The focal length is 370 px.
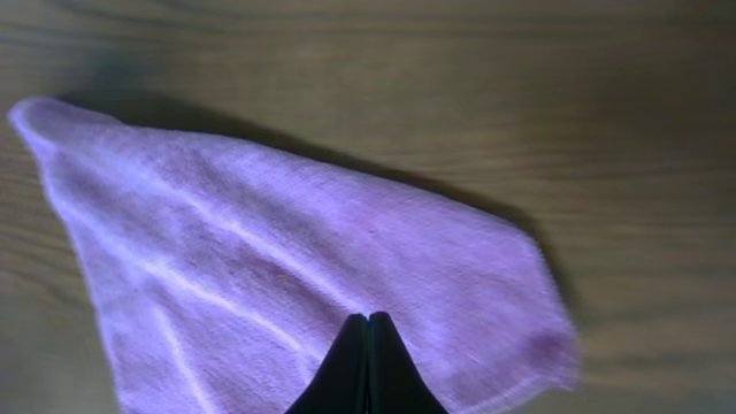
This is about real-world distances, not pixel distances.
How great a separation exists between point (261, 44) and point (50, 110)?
16.4 centimetres

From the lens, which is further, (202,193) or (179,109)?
(179,109)

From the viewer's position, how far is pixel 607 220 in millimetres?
201

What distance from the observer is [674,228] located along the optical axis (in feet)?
0.637

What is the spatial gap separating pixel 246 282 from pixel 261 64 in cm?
14.2

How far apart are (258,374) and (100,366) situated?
13.4 centimetres

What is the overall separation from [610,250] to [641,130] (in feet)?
0.219

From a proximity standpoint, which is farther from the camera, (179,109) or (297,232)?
(179,109)

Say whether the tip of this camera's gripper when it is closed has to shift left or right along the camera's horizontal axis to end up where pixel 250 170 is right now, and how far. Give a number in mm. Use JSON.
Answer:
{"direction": "left", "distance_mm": 69}

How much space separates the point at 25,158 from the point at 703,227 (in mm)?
453

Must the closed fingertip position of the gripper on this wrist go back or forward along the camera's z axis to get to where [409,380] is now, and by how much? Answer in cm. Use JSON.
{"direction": "back", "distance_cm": 3.3}

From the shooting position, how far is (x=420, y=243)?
0.681ft

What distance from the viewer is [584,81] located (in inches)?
8.12

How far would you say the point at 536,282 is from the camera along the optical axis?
19.7 centimetres

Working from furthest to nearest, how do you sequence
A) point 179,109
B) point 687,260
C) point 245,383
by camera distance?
point 179,109, point 245,383, point 687,260

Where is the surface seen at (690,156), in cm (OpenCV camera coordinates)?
(17.1, -2.5, 19.4)

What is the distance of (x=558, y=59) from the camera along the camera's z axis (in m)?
0.210

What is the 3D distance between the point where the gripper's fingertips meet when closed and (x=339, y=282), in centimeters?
11.5

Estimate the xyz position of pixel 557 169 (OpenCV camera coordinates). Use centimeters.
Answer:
(10.8, -2.0, 20.7)

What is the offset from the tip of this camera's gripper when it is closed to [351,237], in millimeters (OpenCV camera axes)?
(-7, -17, 115)

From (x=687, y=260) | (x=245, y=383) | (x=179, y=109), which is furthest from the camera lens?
(x=179, y=109)

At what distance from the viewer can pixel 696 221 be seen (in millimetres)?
192

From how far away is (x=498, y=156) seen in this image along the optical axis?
21.4 cm

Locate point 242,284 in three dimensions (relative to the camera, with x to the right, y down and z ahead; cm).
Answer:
(-7.3, 4.7, 22.2)

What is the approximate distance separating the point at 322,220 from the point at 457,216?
75 millimetres

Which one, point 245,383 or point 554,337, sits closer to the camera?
point 554,337

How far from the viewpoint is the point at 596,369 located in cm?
19.9
